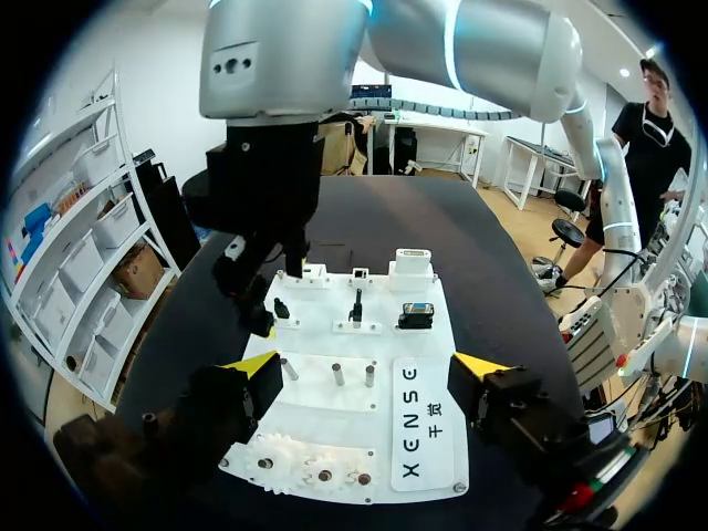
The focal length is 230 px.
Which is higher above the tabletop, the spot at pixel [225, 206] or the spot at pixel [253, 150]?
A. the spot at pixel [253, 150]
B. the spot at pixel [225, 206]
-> A. the spot at pixel [253, 150]
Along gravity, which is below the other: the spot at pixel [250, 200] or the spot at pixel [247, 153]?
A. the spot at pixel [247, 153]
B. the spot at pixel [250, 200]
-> B. the spot at pixel [250, 200]
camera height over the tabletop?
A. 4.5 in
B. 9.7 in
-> B. 9.7 in
